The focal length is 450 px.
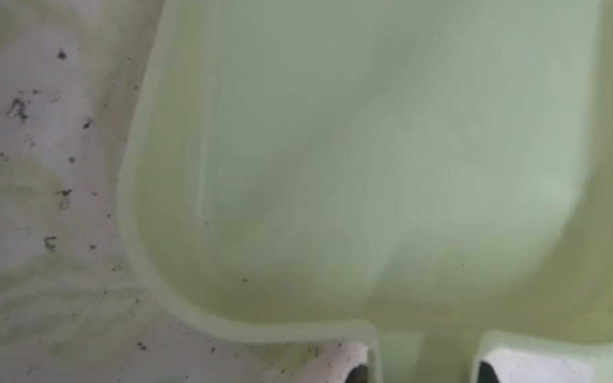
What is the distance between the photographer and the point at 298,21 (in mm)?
131

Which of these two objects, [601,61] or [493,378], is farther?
[601,61]

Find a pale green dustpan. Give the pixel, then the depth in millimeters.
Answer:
(392, 137), 126 millimeters

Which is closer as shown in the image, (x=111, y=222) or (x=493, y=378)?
(x=493, y=378)

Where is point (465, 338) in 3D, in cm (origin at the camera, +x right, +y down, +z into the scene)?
(3.0, 2.6, 8.5)

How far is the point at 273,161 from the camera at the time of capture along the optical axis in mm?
129

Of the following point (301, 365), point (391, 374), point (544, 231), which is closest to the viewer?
point (391, 374)

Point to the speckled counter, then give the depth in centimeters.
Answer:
(1, 96), 14.5 centimeters

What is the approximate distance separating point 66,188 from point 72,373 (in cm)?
4.6

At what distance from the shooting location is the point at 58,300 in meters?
0.147

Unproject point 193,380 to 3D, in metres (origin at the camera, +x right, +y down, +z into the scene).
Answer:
(-0.029, 0.048, 0.145)

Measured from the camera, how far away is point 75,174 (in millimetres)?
144

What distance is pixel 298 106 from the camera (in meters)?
0.130

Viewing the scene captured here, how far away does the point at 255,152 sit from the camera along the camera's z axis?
0.425 ft

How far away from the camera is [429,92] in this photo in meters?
0.126

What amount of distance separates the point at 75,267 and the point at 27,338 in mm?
21

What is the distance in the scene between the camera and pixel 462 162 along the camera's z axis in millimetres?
123

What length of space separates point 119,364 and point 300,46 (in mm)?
95

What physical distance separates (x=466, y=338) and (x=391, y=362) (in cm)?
1.5
